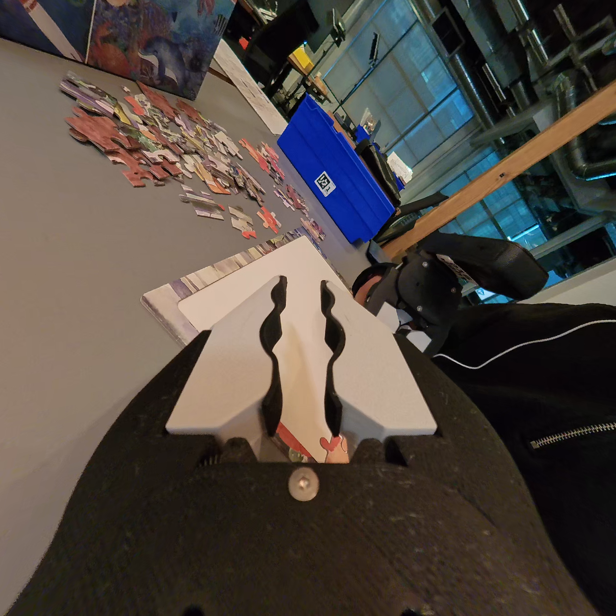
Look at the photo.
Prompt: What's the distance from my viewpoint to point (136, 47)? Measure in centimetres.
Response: roughly 24.2 centimeters

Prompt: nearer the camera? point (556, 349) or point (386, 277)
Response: point (386, 277)

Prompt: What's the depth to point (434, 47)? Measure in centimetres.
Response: roughly 444.5 centimeters

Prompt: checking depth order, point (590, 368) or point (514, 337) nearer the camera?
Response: point (590, 368)

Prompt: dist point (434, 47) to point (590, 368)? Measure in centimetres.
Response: roughly 647.2 centimeters

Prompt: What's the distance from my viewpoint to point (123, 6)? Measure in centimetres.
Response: roughly 21.2 centimeters

